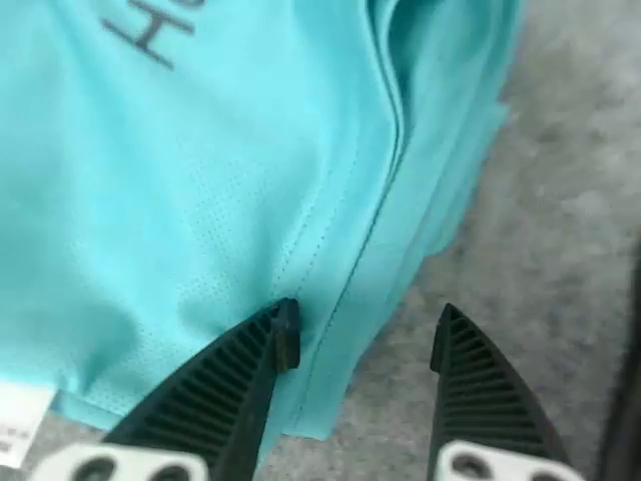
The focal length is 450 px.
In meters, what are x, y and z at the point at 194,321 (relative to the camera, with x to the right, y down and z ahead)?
(-0.037, 0.022, 0.125)

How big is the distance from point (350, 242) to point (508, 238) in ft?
0.193

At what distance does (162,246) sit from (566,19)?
0.147 m

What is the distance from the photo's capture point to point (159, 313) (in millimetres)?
125

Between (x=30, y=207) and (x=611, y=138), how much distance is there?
0.180 m

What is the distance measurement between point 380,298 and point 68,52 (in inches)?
4.18

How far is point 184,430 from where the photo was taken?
0.267ft

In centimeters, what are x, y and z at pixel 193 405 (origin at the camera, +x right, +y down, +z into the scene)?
(-2.6, 3.2, 8.7)

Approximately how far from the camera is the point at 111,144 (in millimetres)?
122

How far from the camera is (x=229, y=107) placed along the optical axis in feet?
0.411

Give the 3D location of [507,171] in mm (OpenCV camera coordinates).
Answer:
(58, -23, 148)

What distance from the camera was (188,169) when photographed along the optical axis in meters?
0.124

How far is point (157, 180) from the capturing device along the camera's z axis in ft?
0.406

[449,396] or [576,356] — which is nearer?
[449,396]

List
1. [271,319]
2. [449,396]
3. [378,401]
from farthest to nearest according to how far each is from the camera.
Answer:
[378,401] → [271,319] → [449,396]

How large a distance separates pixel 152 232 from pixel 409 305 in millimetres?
80

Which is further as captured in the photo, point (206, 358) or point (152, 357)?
point (152, 357)

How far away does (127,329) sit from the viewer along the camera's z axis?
12.4 centimetres

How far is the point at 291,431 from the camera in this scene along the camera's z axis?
0.140m

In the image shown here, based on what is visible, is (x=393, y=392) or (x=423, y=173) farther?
(x=393, y=392)

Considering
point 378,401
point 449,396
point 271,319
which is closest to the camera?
point 449,396

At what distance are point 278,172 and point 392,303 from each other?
52mm

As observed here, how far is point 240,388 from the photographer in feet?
0.308
